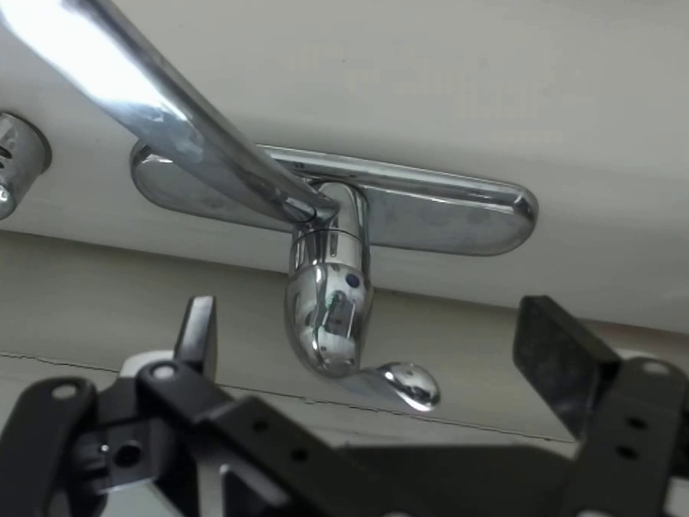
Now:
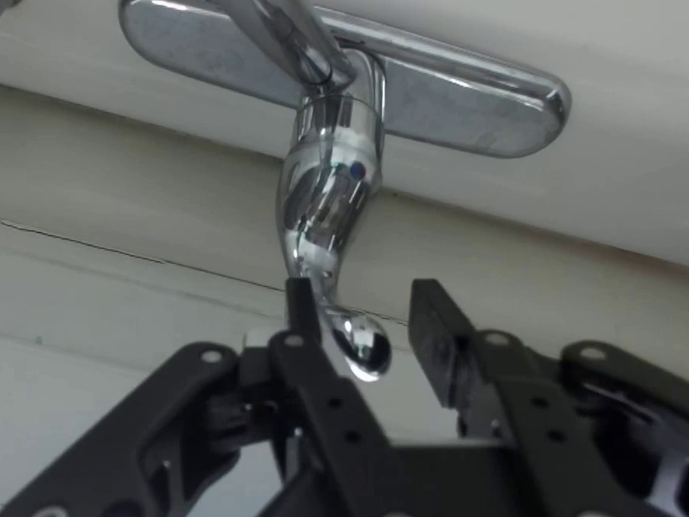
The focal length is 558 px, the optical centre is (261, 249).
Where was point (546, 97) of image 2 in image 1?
[513, 203]
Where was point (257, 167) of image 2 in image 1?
[265, 283]
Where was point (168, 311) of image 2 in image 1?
hidden
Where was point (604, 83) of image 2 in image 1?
[563, 186]
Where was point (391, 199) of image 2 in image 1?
[391, 298]
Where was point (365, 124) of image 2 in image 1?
[351, 250]
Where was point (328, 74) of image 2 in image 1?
[313, 213]
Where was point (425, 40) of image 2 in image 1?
[398, 167]
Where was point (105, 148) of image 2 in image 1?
[126, 281]
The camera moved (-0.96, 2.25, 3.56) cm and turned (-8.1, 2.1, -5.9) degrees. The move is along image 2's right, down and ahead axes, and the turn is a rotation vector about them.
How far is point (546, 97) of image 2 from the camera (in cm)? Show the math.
In image 1: (513, 203)
Lens distortion: small
With the camera's turn undone = (513, 203) rotated by (8.1, -2.1, 5.9) degrees = (501, 149)
Disparity in y = 149 - 97 = 52 px
Pixels from centre = 149 - 249 = -100 px
Depth = (focal length * move down - pixels from centre * move ahead) / disparity = (558 * 2.25 - (-100) * 3.56) / 52 = (1255.5 - (-356)) / 52 = 1611.5 / 52 = 31.0 cm
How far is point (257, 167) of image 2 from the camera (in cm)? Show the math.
In image 1: (265, 283)
Lens distortion: small
With the camera's turn undone = (265, 283) rotated by (8.1, -2.1, 5.9) degrees = (245, 203)
Disparity in y = 203 - 167 = 36 px
Pixels from centre = 203 - 249 = -46 px
Depth = (focal length * move down - pixels from centre * move ahead) / disparity = (558 * 2.25 - (-46) * 3.56) / 36 = (1255.5 - (-163.76)) / 36 = 1419.26 / 36 = 39.4 cm
